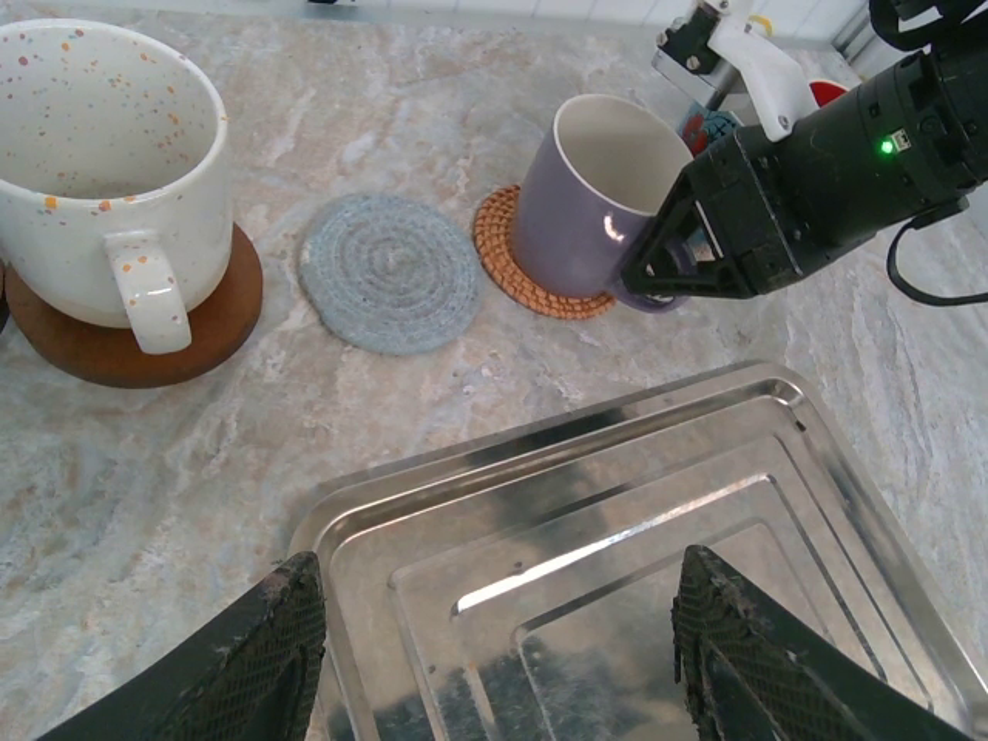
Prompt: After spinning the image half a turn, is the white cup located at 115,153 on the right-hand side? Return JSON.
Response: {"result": "yes"}

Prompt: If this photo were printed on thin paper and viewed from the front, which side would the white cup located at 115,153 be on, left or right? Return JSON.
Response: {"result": "left"}

